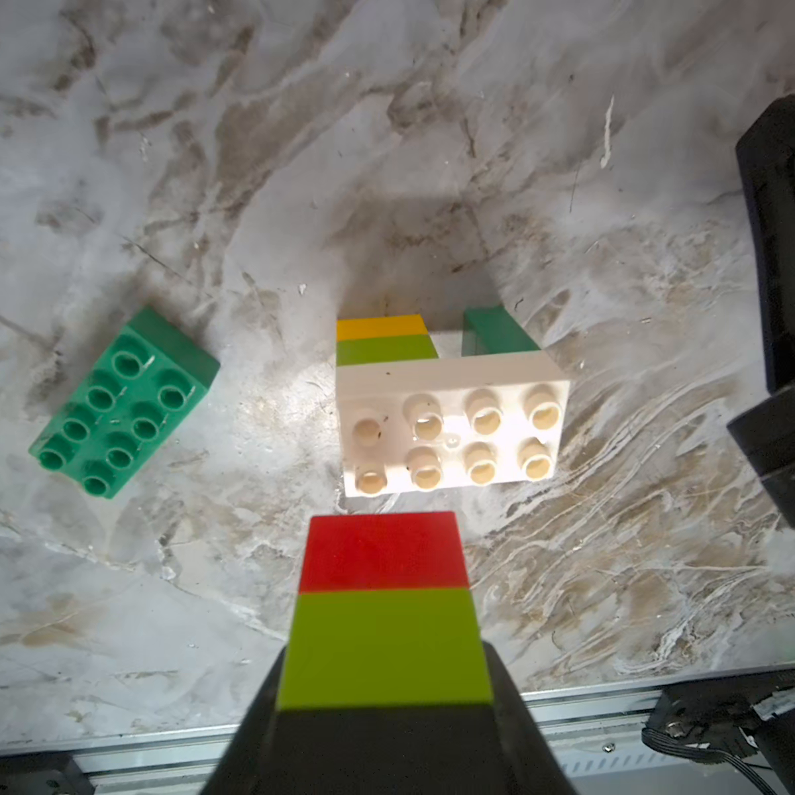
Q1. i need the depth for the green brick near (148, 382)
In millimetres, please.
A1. 153 mm

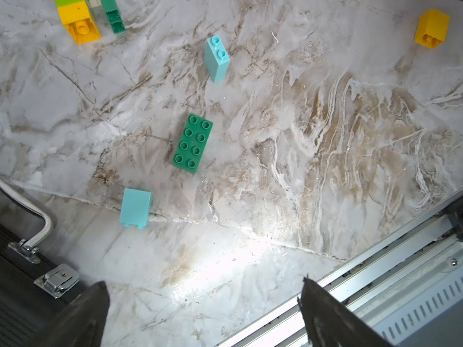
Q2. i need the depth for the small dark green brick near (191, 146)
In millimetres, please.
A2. 240 mm

